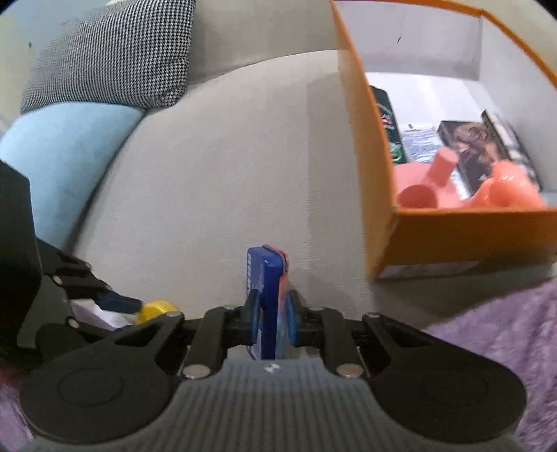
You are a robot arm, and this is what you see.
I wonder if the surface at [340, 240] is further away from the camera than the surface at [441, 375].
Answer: Yes
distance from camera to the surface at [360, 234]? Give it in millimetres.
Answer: 213 millimeters
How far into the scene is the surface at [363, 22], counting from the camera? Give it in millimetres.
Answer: 222 millimeters
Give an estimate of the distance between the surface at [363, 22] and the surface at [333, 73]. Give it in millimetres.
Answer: 97 millimeters
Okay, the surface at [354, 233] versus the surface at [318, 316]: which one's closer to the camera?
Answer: The surface at [318, 316]
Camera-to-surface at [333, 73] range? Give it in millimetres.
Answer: 313 millimeters
